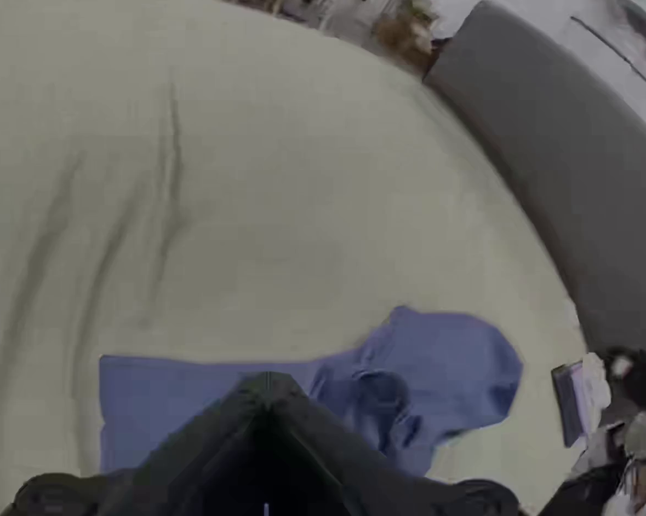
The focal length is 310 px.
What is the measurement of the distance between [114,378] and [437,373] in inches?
11.58

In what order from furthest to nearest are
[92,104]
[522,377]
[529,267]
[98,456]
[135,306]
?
[529,267] → [522,377] → [92,104] → [135,306] → [98,456]

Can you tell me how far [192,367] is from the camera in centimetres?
21.3

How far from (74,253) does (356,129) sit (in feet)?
1.712

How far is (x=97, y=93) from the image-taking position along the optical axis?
1.007 ft

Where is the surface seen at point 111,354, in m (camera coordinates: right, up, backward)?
(-0.151, -0.074, -0.186)

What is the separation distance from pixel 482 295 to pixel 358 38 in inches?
193.30

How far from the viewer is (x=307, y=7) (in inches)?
120.85

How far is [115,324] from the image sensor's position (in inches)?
7.83

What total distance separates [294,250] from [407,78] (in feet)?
3.752

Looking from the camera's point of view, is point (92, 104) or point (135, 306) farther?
point (92, 104)

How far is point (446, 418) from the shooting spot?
274mm

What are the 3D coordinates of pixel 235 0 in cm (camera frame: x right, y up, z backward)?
(-76.5, 256.9, -231.5)

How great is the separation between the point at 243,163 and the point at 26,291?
28.0cm

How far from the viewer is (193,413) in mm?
194

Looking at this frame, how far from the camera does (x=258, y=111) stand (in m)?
0.448

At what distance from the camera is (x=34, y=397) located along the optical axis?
0.139m

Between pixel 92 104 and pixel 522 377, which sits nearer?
pixel 92 104

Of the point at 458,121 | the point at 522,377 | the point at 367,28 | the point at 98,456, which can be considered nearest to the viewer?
the point at 98,456

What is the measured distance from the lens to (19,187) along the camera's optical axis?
0.198 meters

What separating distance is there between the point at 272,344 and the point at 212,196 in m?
0.169

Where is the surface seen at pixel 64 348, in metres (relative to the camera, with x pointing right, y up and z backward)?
(-0.184, -0.070, -0.168)

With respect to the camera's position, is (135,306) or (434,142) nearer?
(135,306)
